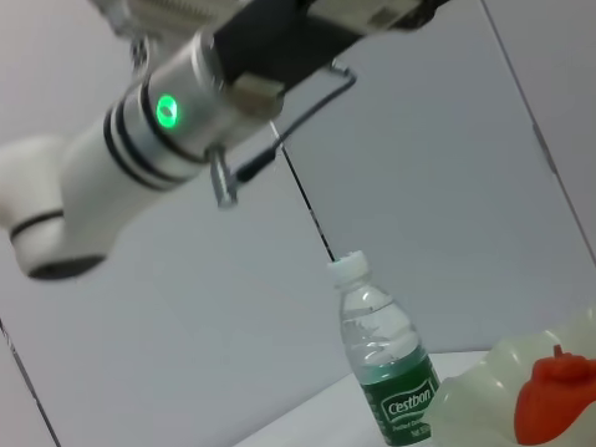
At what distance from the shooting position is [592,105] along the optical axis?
611 mm

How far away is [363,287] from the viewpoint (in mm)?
585

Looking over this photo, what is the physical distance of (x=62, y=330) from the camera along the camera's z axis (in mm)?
866

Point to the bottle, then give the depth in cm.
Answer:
[393,375], 56.7 cm

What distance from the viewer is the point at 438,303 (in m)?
0.869

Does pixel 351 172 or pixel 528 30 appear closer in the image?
pixel 528 30

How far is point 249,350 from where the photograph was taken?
0.948m

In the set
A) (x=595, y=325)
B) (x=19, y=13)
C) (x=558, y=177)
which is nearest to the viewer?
(x=595, y=325)

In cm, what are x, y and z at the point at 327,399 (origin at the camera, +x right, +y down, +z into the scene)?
(3.7, 21.5, 92.1)

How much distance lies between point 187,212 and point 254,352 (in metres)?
0.196

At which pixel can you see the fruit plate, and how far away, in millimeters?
[498,416], 557 millimeters

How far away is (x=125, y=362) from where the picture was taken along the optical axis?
34.95 inches

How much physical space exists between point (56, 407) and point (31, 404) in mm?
26

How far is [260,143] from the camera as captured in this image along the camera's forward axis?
0.992 metres

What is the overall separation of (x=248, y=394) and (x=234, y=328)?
0.274 ft

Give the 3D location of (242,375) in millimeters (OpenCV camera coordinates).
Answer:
(-70, 190, 940)

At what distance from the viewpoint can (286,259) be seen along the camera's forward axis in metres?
0.986

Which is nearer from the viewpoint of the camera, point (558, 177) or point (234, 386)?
point (558, 177)

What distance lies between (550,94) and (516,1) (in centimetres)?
8.2

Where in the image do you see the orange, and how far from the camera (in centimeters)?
(570, 392), 47.2 centimeters
